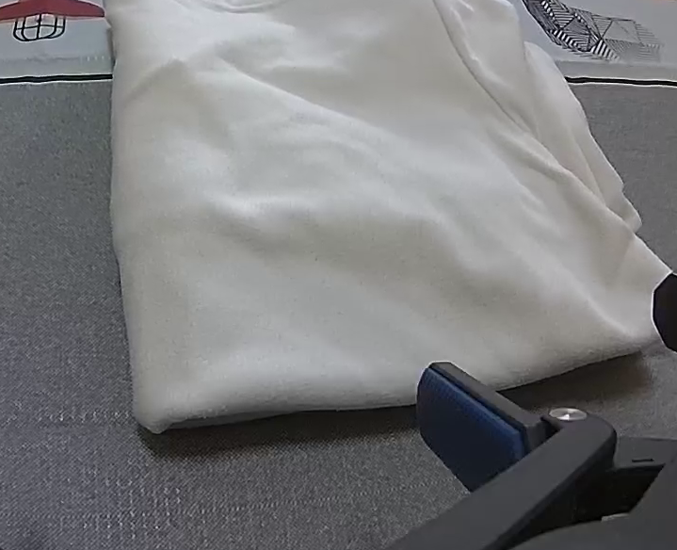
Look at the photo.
How far does the camera sit from point (395, 358)?
1) 9.9in 2) 5.5in
1) 9.9in
I want to know how far point (144, 380) is from the camera.
1) 9.2in 2) 14.5in 3) 3.6in 4) 5.8in
1) 9.2in
What's the camera-distance offset of point (555, 186) beyond point (343, 378)?
1) 2.2in 2) 0.5in 3) 0.2in 4) 1.0in
1) 2.2in
Looking at this photo, what's the depth of point (277, 477)?
1) 9.6in 2) 6.1in
1) 9.6in
What's the range from the camera to point (24, 295)?
1) 10.4in 2) 22.8in
1) 10.4in
